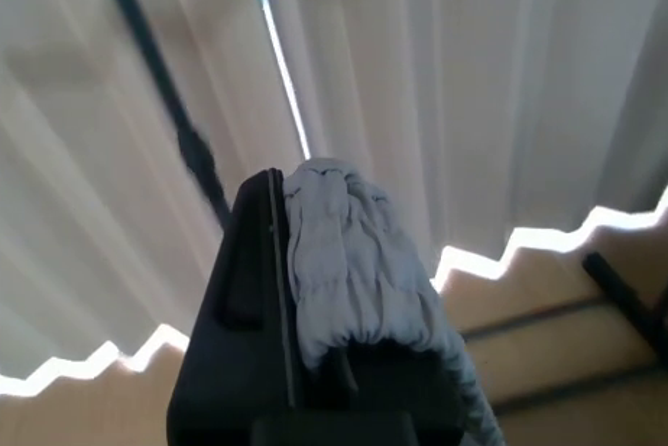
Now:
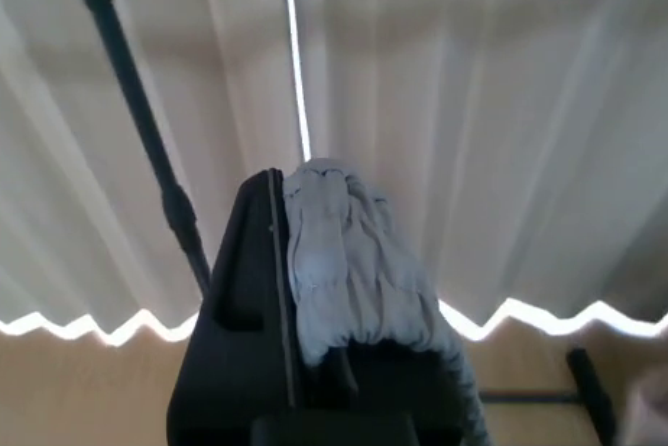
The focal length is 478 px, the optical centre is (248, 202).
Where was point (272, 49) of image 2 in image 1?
[243, 6]
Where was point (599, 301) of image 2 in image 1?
[597, 206]
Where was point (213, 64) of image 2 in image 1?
[188, 38]
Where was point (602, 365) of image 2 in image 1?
[617, 262]
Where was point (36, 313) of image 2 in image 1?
[54, 358]
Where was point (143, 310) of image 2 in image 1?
[162, 325]
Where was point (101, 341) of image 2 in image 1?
[126, 368]
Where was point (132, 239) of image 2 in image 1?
[138, 248]
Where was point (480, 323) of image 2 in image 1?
[496, 259]
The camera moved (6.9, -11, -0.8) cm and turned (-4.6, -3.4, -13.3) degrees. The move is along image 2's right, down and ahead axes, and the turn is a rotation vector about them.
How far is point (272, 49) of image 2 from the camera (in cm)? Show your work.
Match in image 1: (243, 6)
Lens distortion: small
Without the rotation = (243, 6) rotated by (4.6, 3.4, 13.3) degrees = (323, -33)
Disparity in y = -33 − 49 = -82 px
Pixels from centre = -33 − 202 = -235 px
Depth = (focal length × move down − pixels from centre × move ahead) / disparity = (478 × (-11) − (-235) × (-0.8)) / (-82) = (-5258 − 188) / (-82) = -5446 / (-82) = 66.4 cm
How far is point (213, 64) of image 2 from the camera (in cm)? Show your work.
Match in image 1: (188, 38)
Lens distortion: small
Without the rotation = (188, 38) rotated by (4.6, 3.4, 13.3) degrees = (260, -12)
Disparity in y = -12 − 64 = -76 px
Pixels from centre = -12 − 202 = -214 px
Depth = (focal length × move down − pixels from centre × move ahead) / disparity = (478 × (-11) − (-214) × (-0.8)) / (-76) = (-5258 − 171.2) / (-76) = -5429.2 / (-76) = 71.4 cm
